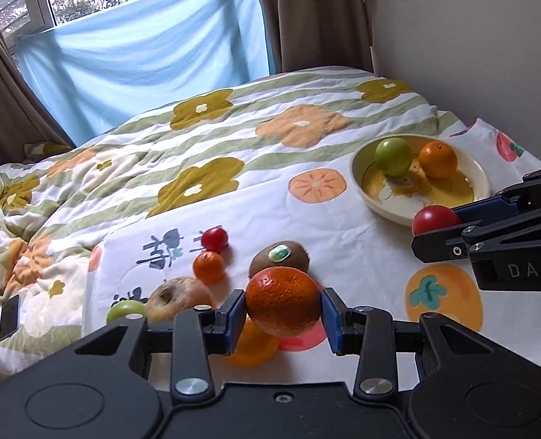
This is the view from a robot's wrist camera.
depth of the surface at 456,433
[cm] Roughly is fine.
4 centimetres

depth of the surface at 311,288
[cm] Roughly is fine.
14 centimetres

depth of the surface at 242,271
[cm] Roughly is fine.
35 centimetres

depth of the surface at 250,350
[cm] Roughly is fine.
24 centimetres

depth of the surface at 36,217
[cm] Roughly is fine.
85 centimetres

